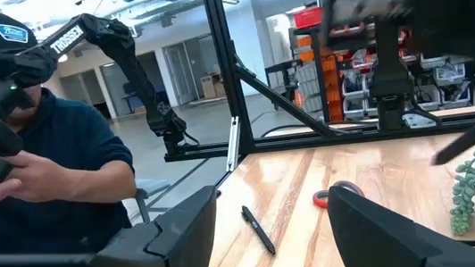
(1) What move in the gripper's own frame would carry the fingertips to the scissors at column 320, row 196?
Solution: Right: 11.7 cm; down: 18.8 cm; forward: 32.3 cm.
